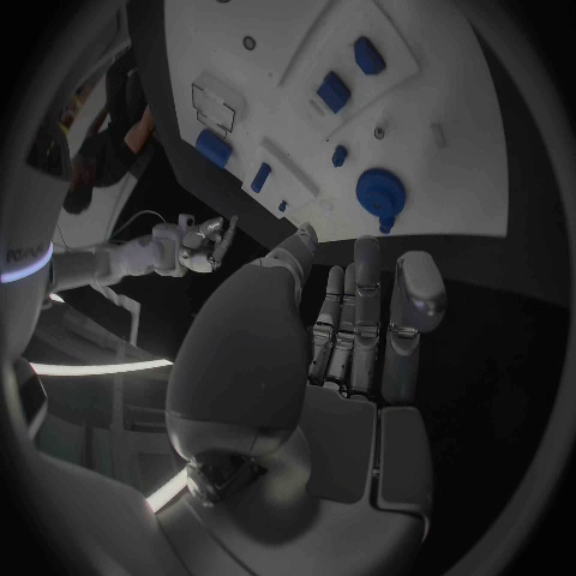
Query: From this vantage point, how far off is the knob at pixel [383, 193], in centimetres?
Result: 14.6
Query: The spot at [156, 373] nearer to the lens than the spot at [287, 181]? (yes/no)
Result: no
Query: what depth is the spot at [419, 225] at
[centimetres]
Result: 16.1
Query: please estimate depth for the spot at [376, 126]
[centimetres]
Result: 10.3
